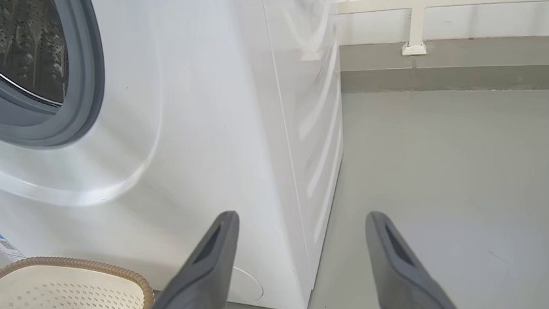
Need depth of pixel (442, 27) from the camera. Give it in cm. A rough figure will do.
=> Approx. 105 cm.
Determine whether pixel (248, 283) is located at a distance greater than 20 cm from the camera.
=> Yes.
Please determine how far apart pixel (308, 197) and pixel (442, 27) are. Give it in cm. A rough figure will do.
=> Approx. 95 cm.
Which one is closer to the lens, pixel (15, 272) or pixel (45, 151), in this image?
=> Pixel (45, 151).
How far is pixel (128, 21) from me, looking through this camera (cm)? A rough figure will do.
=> Approx. 24 cm.
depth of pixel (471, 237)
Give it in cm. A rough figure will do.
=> Approx. 51 cm.
